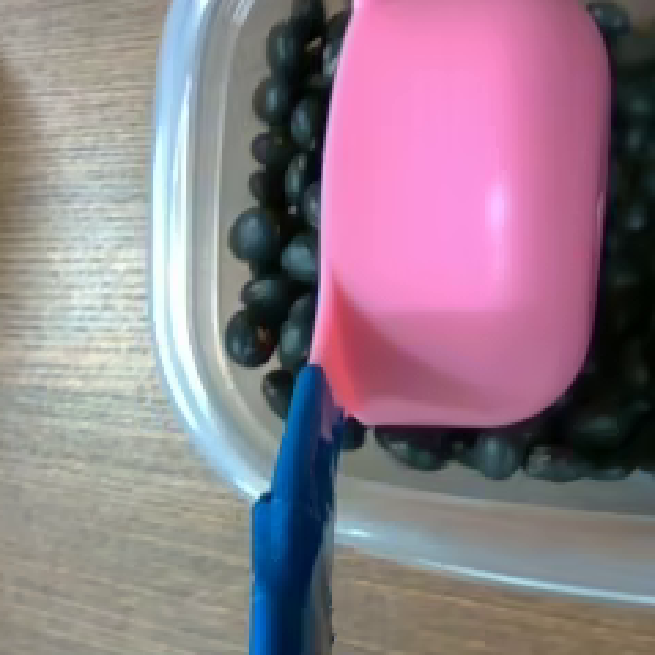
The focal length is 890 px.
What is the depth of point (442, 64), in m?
0.13
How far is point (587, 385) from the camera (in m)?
0.16
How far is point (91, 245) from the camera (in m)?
0.24
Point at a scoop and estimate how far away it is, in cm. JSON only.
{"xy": [464, 163], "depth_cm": 12.4}
